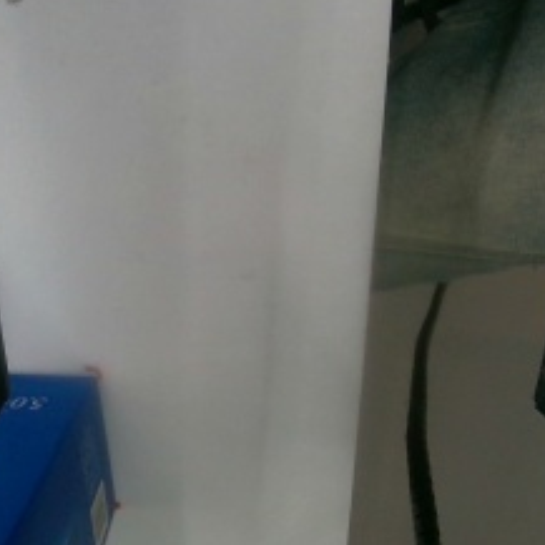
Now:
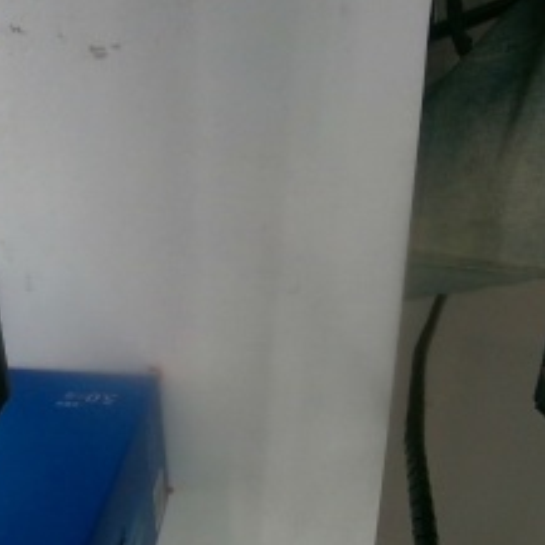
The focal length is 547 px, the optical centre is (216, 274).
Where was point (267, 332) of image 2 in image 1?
[219, 326]
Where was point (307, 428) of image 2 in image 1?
[267, 434]
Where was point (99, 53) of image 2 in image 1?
out of view
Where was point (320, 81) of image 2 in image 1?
[272, 31]
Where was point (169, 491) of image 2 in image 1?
[114, 506]
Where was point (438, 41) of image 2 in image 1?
[409, 22]
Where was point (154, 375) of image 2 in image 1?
[92, 376]
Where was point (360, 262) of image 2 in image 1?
[322, 244]
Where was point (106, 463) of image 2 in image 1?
[24, 482]
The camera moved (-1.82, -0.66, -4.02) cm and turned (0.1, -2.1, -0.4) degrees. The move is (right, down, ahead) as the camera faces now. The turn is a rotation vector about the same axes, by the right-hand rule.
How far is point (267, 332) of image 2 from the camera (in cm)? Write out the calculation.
Same point in image 1: (219, 326)
Lens distortion: small
Corrected for the turn = (219, 326) rotated by (-0.1, 2.1, 0.4) degrees = (239, 327)
Shift in x = 239 - 267 = -28 px
Pixels from centre = 239 - 216 = 23 px
Depth = (focal length * move right - pixels from centre * move ahead) / shift = (547 * (-1.82) - 23 * (-4.02)) / (-28) = (-995.54 - (-92.46)) / (-28) = -903.08 / (-28) = 32.3 cm
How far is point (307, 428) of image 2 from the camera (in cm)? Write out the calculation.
Same point in image 1: (267, 434)
Lens distortion: small
Corrected for the turn = (267, 434) rotated by (-0.1, 2.1, 0.4) degrees = (286, 436)
Shift in x = 286 - 307 = -21 px
Pixels from centre = 286 - 216 = 70 px
Depth = (focal length * move right - pixels from centre * move ahead) / shift = (547 * (-1.82) - 70 * (-4.02)) / (-21) = (-995.54 - (-281.4)) / (-21) = -714.14 / (-21) = 34.0 cm
